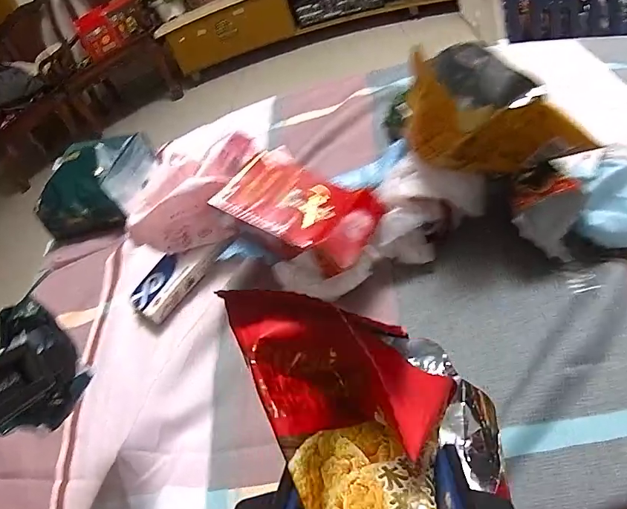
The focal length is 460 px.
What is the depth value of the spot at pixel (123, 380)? 32.1cm
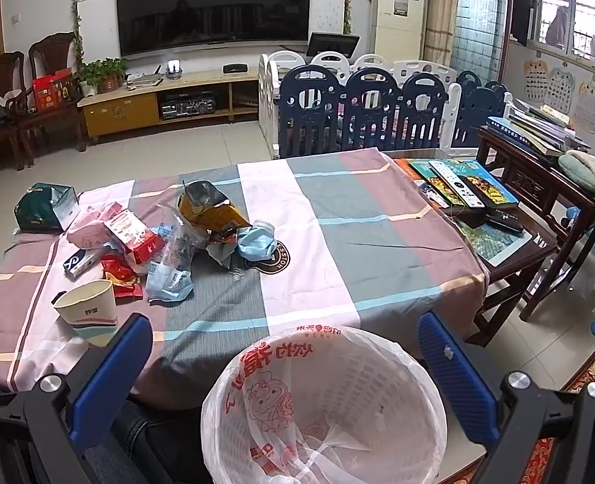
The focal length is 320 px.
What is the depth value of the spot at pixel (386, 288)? 49.7cm
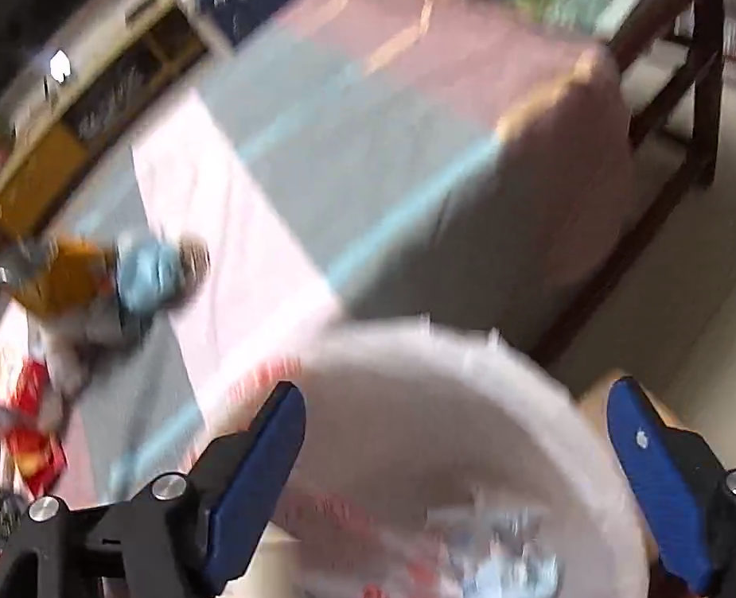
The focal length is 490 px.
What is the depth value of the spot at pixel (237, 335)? 35.0cm
